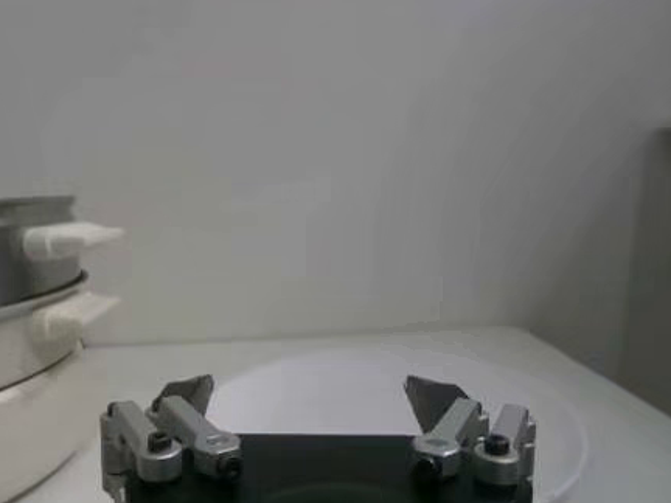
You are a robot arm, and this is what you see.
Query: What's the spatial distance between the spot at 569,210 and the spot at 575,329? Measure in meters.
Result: Roughly 0.179 meters.
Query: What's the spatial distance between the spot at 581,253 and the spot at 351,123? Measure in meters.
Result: Roughly 0.383 meters.
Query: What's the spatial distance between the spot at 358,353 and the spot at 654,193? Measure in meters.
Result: Roughly 0.498 meters.
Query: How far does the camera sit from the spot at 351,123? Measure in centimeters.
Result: Roughly 69.9 centimeters.
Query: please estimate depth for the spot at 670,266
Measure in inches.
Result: Roughly 31.0 inches.
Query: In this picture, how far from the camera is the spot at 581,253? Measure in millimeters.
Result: Roughly 768 millimeters.
